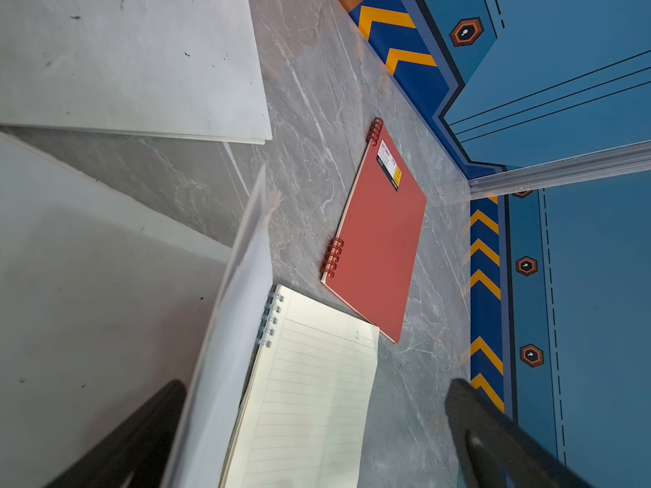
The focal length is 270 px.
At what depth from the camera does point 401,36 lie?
439mm

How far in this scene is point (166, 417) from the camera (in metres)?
0.081

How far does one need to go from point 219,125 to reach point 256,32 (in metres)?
0.113

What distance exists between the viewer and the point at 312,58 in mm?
321

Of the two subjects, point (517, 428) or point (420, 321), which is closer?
point (517, 428)

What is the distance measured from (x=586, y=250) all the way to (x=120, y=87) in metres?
0.849

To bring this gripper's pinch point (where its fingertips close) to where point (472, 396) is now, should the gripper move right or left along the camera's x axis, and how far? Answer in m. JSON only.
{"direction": "right", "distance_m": 0.050}

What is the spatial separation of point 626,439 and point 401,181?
1.992 feet

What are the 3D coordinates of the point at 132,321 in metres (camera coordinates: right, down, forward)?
(-0.125, 0.047, 0.174)

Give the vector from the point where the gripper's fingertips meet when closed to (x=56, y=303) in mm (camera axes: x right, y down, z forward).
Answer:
(-148, -18, 53)

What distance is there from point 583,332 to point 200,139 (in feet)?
2.573

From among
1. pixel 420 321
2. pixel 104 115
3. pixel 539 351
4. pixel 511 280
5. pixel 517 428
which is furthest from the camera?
pixel 511 280

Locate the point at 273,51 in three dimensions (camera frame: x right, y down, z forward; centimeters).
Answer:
(-5.4, -18.6, 27.7)

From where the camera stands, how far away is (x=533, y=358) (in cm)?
62.9

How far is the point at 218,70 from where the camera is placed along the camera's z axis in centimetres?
22.2

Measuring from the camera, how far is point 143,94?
181mm

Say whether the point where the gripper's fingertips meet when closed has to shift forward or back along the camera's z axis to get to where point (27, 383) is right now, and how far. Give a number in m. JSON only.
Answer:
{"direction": "forward", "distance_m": 0.043}

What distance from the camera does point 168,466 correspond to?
0.085m

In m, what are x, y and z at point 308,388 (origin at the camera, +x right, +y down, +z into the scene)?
(-0.018, 0.136, 0.276)

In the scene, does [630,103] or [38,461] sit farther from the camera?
[630,103]

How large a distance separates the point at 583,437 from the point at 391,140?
0.656 m

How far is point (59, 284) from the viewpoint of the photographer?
0.150 meters

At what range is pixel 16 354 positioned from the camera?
0.448ft

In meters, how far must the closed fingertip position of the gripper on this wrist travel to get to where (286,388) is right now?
0.182

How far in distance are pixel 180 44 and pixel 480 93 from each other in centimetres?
53.1

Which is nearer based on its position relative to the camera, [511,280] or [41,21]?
[41,21]

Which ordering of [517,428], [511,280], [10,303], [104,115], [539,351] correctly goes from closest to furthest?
[517,428]
[10,303]
[104,115]
[539,351]
[511,280]
